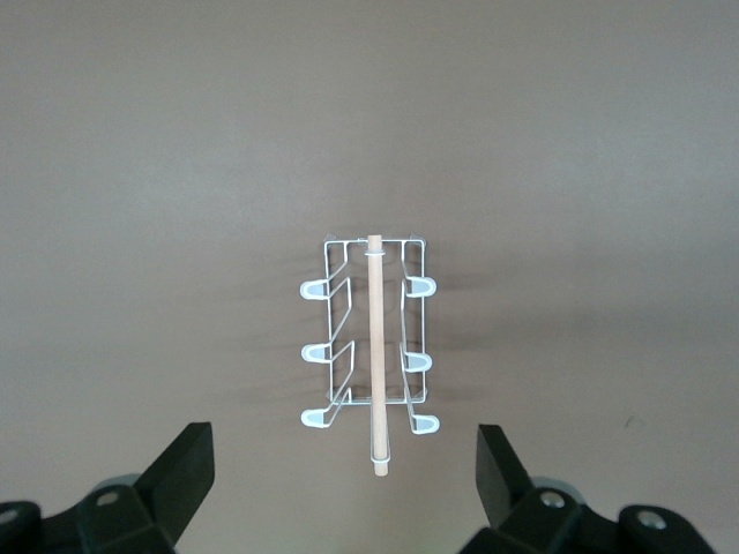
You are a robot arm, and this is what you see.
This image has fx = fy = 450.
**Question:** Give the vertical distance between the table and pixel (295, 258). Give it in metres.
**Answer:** approximately 0.000 m

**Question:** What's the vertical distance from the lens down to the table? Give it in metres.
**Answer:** approximately 0.607 m

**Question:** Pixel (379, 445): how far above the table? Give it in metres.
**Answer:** approximately 0.179 m

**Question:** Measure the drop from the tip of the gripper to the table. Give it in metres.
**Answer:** approximately 0.453 m

